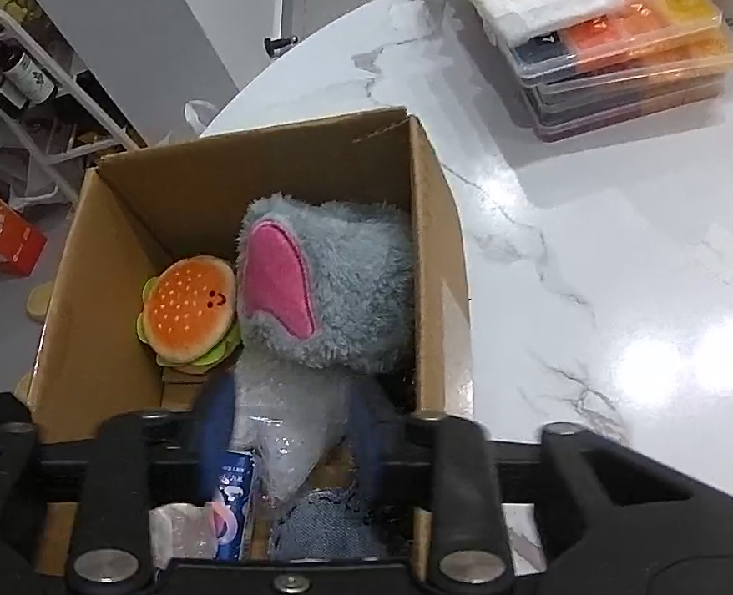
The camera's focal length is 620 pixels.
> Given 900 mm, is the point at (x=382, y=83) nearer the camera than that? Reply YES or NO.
YES
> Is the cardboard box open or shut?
Open
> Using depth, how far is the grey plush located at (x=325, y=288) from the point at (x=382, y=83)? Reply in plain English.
Just about 210 mm.
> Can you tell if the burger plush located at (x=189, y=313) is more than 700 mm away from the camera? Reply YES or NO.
NO
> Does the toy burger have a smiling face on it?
Yes, it does
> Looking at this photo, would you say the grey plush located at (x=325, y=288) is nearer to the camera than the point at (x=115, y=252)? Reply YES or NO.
YES
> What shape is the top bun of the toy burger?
The top bun is round.
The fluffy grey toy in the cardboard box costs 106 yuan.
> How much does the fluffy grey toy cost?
106 yuan
